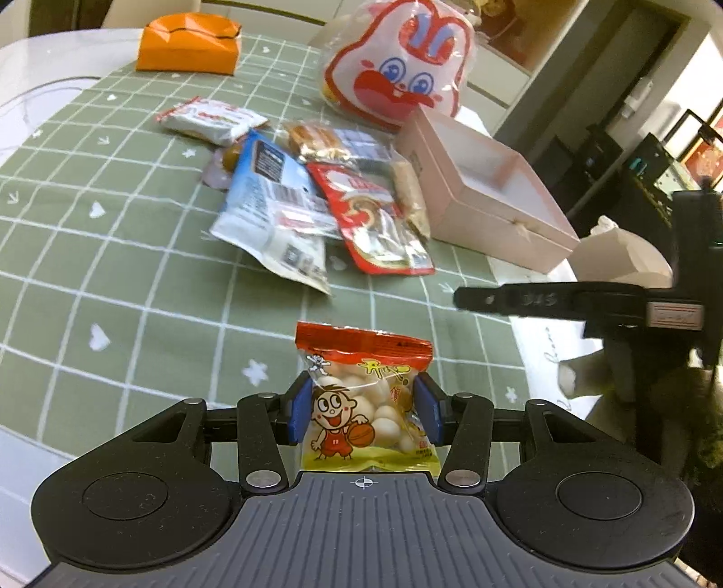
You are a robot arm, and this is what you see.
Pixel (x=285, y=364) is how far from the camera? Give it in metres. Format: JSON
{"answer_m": 0.195}

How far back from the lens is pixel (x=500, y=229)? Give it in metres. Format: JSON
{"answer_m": 0.333}

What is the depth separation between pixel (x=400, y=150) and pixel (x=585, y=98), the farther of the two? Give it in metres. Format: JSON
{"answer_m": 1.733}

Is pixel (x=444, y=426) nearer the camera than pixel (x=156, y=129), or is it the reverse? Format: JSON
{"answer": "pixel (x=444, y=426)"}

